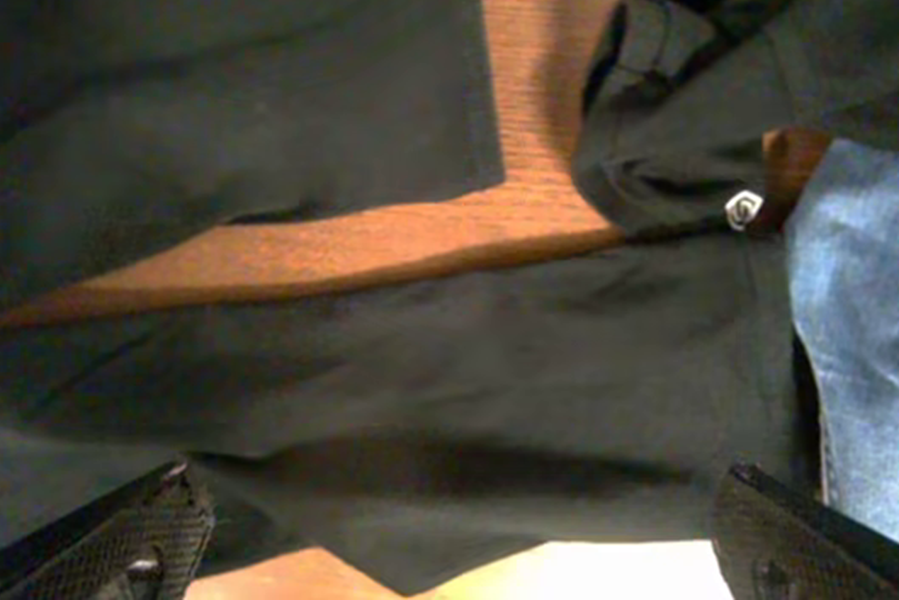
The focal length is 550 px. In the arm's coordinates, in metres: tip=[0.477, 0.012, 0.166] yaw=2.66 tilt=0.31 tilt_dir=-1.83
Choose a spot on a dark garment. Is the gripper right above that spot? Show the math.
Dark garment: pixel (685, 106)
Going straight down, the gripper lands at: (485, 322)
Error right in the image ≈ 0.073 m
Error up in the image ≈ 0.089 m
Image right, in the arm's axes = (cos(yaw), sin(yaw)) = (cos(2.66), sin(2.66)) = (-0.886, 0.463)
Image up, in the arm's axes = (-sin(yaw), cos(yaw)) = (-0.463, -0.886)
Move = error right × image right + error up × image up = 0.073 × (-0.886, 0.463) + 0.089 × (-0.463, -0.886) = (-0.106, -0.045) m
New position = tip + move = (0.477, 0.012) + (-0.106, -0.045) = (0.371, -0.033) m
Length of the move = √((-0.106)² + (-0.045)²) = 0.115 m
Lined up (within 0.02 m)? 0.115 ≥ 0.02, so no
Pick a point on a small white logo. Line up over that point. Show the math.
Small white logo: pixel (741, 209)
Going straight down, the gripper lands at: (485, 322)
Error right in the image ≈ 0.110 m
Error up in the image ≈ 0.053 m
Image right, in the arm's axes = (cos(yaw), sin(yaw)) = (cos(2.66), sin(2.66)) = (-0.886, 0.463)
Image up, in the arm's axes = (-sin(yaw), cos(yaw)) = (-0.463, -0.886)
Move = error right × image right + error up × image up = 0.110 × (-0.886, 0.463) + 0.053 × (-0.463, -0.886) = (-0.122, 0.004) m
New position = tip + move = (0.477, 0.012) + (-0.122, 0.004) = (0.355, 0.016) m
Length of the move = √((-0.122)² + 0.004²) = 0.122 m
Lined up before moving (within 0.02 m)? 0.122 ≥ 0.02, so no
